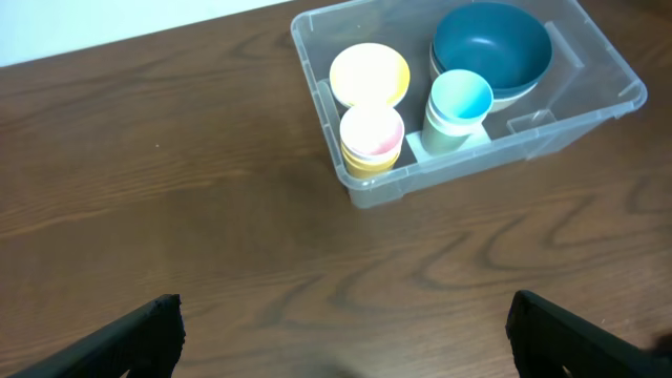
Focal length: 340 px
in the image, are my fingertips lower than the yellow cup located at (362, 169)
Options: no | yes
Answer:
yes
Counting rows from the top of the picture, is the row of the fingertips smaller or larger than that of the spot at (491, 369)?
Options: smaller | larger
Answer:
smaller
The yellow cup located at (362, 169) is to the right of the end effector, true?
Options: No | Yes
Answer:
Yes
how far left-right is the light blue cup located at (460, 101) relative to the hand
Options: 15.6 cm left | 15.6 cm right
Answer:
15.6 cm right
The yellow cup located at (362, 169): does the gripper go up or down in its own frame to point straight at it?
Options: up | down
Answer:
down
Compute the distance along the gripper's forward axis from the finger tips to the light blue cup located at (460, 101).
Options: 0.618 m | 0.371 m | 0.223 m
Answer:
0.371 m
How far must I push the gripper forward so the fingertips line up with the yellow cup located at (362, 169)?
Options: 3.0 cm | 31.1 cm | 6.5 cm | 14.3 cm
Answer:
31.1 cm
